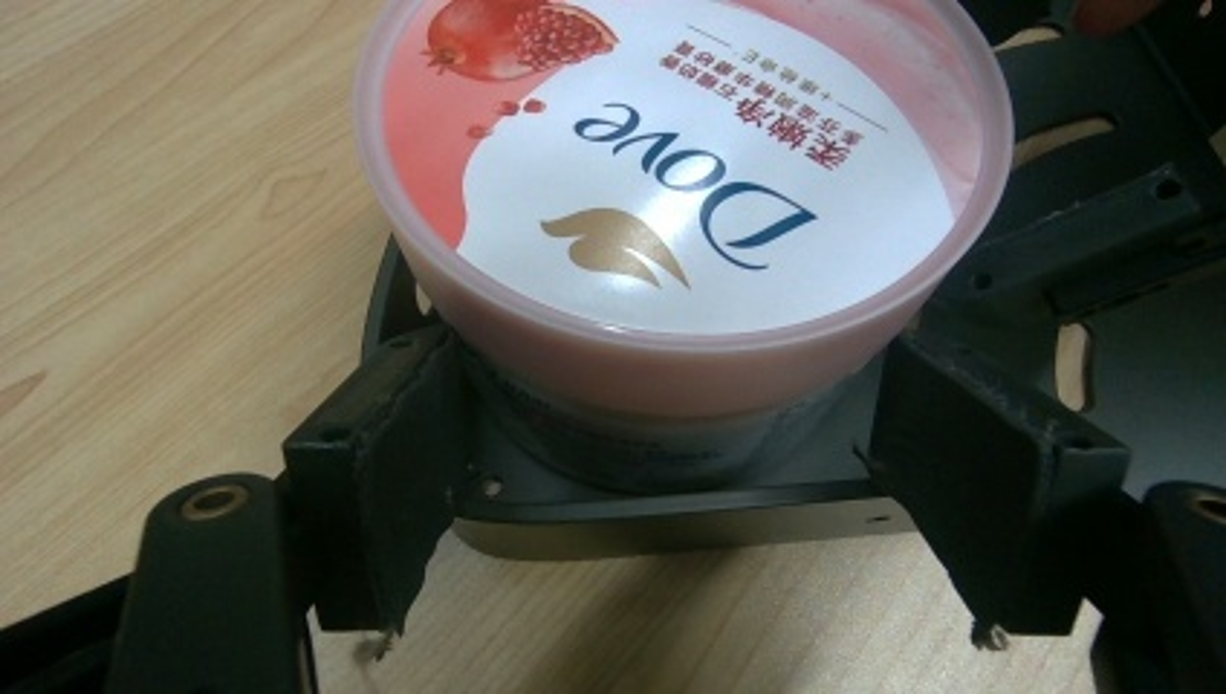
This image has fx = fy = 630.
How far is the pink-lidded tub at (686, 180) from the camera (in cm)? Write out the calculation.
True span ≈ 6.3 cm
Opposite edges: (400, 245), (970, 245)
Span in pixels = 970 - 400 = 570 px
Depth = focal length * true span / span in pixels = 630 * 6.3 / 570 = 7.0 cm
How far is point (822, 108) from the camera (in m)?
0.077
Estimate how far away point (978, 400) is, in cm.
7.6
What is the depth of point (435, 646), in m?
0.124
